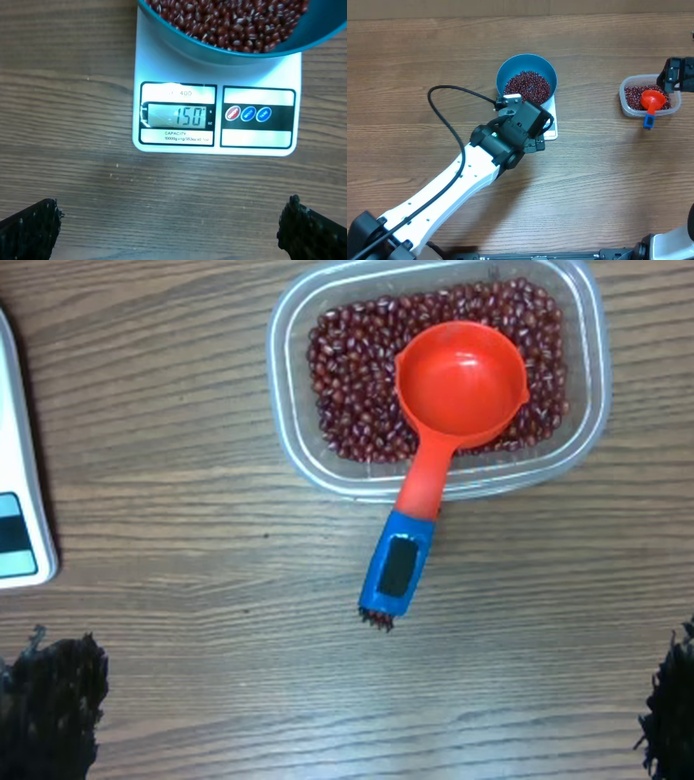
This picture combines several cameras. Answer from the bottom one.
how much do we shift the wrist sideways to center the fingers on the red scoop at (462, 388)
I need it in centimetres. right by 3.7
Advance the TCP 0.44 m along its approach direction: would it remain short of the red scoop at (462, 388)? no
